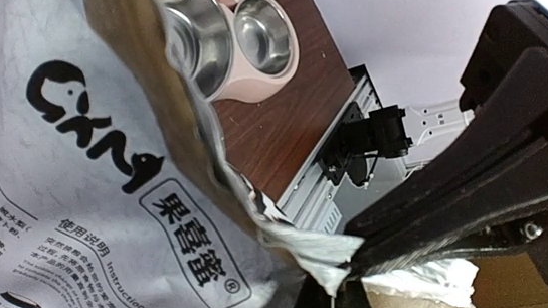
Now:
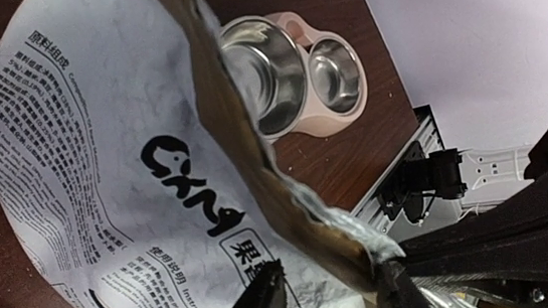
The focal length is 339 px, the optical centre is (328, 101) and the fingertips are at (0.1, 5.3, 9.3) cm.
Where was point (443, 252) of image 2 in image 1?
[413, 216]
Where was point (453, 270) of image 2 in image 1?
[433, 235]
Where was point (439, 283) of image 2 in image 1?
[417, 258]
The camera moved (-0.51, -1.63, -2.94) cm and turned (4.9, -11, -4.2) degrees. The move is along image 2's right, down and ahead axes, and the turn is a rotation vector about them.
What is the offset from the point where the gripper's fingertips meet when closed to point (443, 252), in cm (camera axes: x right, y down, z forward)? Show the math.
In image 1: (413, 216)
Lens distortion: too large to triangulate
Depth ≈ 9.9 cm
Right of the camera ≈ 3.8 cm
Down from the camera ≈ 4.9 cm
Offset = (right, down, depth) − fingertips = (3.8, 4.9, 9.9) − (0.1, 5.3, 9.3) = (3.7, -0.4, 0.6) cm
Between the fingers? maybe
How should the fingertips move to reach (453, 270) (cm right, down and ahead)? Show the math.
In image 1: (433, 235)
Lens distortion: too large to triangulate
Depth ≈ 9.2 cm
Right of the camera ≈ 3.9 cm
Down from the camera ≈ 5.3 cm
Offset = (right, down, depth) − fingertips = (3.9, 5.3, 9.2) − (0.1, 5.3, 9.3) = (3.8, 0.0, -0.1) cm
Between the fingers? maybe
